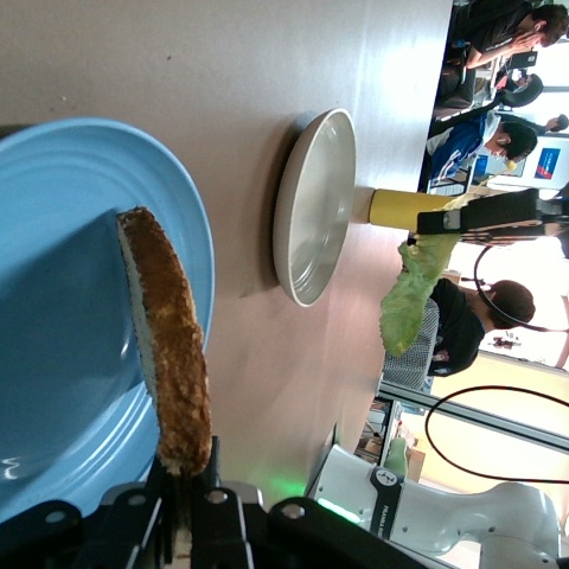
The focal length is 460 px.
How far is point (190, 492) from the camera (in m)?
0.129
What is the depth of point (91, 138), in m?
0.193
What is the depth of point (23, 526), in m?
0.105
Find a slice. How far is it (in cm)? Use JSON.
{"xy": [168, 331], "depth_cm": 12.1}
